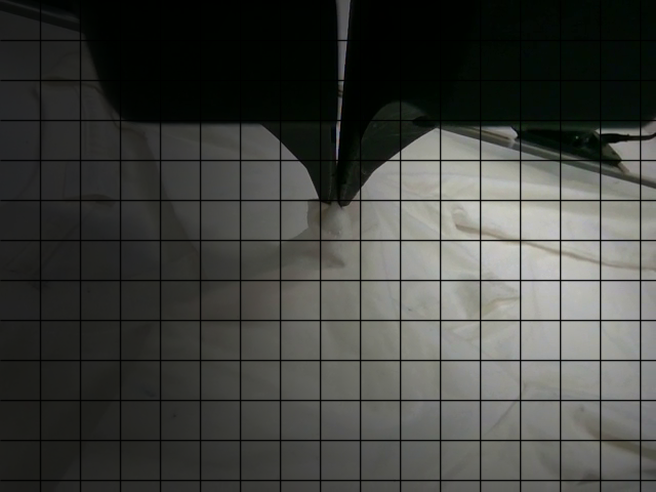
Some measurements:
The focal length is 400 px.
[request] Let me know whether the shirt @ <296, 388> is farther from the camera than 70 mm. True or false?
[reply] True.
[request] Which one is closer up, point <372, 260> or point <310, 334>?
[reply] Point <310, 334>.
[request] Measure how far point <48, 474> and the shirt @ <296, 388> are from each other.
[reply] About 94 mm.
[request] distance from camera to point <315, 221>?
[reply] About 151 mm.
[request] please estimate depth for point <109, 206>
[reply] About 202 mm.
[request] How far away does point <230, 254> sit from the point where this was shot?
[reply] About 214 mm.
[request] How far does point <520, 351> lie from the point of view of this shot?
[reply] About 248 mm.
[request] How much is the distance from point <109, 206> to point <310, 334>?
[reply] About 120 mm.
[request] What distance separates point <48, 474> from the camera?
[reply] About 131 mm.
